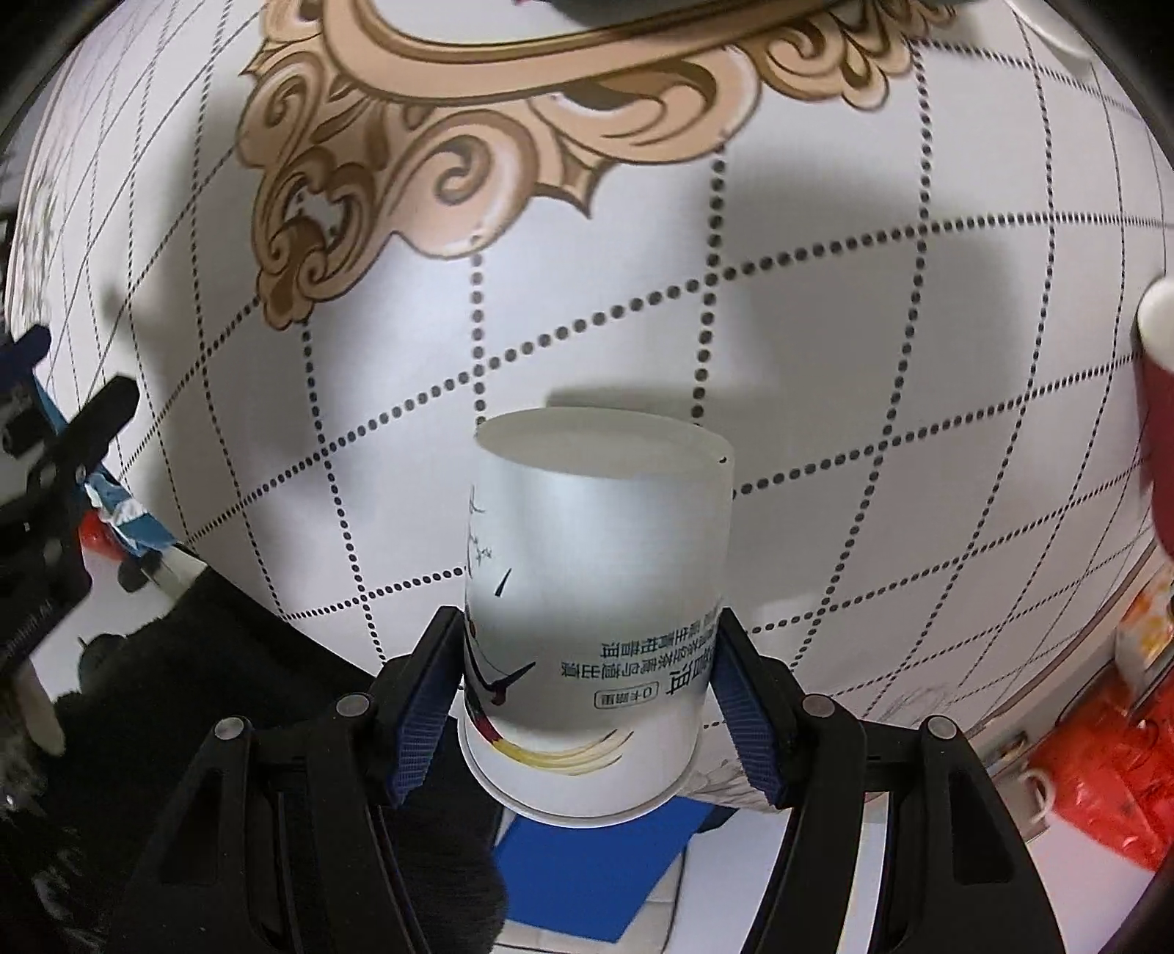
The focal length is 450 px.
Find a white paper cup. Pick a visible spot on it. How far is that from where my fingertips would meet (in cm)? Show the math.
Where the fingertips would meet: pixel (585, 621), depth ≈ 12.9 cm
White paper cup: pixel (596, 511), depth ≈ 7.1 cm
Ahead = object depth - fingertip depth = 7.1 - 12.9 = -5.8 cm
Right of the fingertips ≈ 0.1 cm
Down from the fingertips ≈ -3.4 cm
Straight-line distance = √(ahead² + right² + down²) = √((-5.8)² + 0.1² + (-3.4)²) = 6.7 cm
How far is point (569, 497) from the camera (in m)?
0.071
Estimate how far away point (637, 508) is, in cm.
7.0
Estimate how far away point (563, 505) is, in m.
0.071
